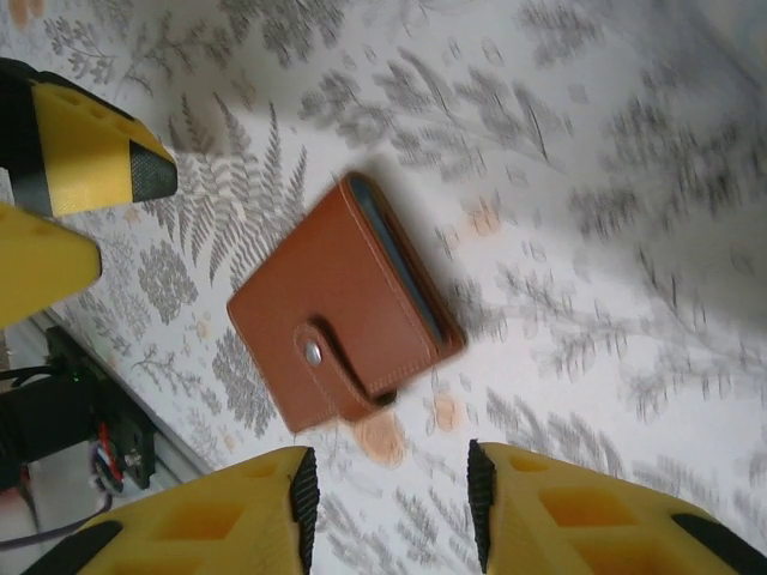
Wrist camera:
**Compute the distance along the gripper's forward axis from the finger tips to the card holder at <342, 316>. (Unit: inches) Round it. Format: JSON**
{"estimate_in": 3}

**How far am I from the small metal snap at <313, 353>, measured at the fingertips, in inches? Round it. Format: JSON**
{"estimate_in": 4}

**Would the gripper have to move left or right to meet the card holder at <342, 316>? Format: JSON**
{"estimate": "left"}

